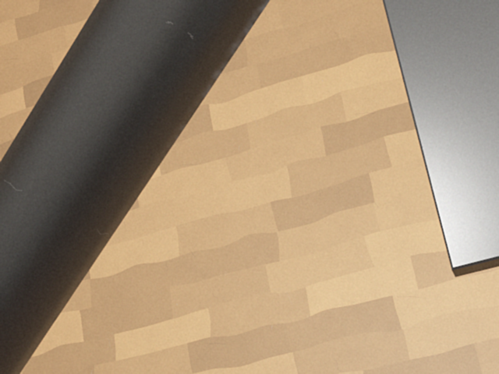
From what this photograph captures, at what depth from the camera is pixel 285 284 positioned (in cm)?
157.7

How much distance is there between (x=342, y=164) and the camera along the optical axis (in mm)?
1610

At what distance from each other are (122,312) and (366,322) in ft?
1.37

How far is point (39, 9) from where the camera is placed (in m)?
1.91

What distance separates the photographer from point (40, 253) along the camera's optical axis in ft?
1.03

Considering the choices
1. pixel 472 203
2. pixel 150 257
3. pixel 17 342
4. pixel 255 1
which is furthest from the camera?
pixel 150 257

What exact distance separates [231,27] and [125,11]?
0.03 m

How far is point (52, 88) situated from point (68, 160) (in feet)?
0.08

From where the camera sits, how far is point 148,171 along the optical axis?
318 mm

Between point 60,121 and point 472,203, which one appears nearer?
point 60,121

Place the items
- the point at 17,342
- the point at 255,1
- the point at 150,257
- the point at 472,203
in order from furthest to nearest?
the point at 150,257, the point at 472,203, the point at 17,342, the point at 255,1

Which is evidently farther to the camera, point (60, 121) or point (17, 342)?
point (17, 342)

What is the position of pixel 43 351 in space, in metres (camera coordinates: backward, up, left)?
(-1.675, -0.282, 0.352)

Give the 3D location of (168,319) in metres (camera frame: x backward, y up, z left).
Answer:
(-1.622, -0.220, 0.135)

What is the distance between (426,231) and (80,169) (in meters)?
1.27

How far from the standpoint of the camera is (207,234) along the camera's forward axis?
1.65 meters

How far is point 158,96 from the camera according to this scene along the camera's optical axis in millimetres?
298

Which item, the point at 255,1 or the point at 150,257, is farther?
the point at 150,257

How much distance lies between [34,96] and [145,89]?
1.60 metres

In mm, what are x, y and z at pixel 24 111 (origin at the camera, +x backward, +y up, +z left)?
(-1842, 141, 422)

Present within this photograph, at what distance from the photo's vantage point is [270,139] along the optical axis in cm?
166.5

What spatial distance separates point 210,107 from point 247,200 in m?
0.19

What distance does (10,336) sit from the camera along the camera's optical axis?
32.7cm
